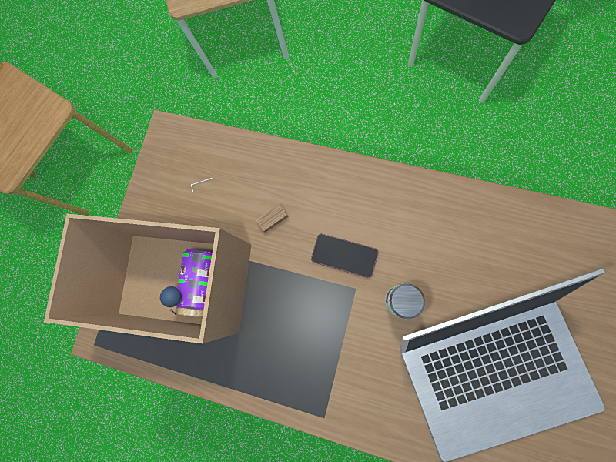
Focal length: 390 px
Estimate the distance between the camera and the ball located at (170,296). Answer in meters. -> Around 0.795 metres.
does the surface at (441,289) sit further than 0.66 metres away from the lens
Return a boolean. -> True
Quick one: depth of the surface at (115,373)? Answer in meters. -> Close to 1.832 metres.
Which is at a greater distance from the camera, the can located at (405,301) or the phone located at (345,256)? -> The phone is the more distant one.
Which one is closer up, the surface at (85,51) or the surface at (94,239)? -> That would be the surface at (94,239).
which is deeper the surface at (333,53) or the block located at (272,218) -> Probably the surface at (333,53).
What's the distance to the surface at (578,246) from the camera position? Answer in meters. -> Roughly 0.834 metres.
